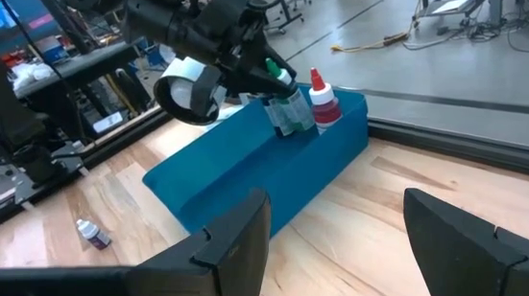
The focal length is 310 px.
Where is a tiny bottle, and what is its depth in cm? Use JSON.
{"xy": [90, 231], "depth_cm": 40.0}
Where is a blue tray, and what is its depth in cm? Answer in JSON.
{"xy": [237, 159], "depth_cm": 47.7}
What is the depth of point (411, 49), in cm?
288.0
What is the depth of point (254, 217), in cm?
8.2
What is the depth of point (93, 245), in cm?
42.4
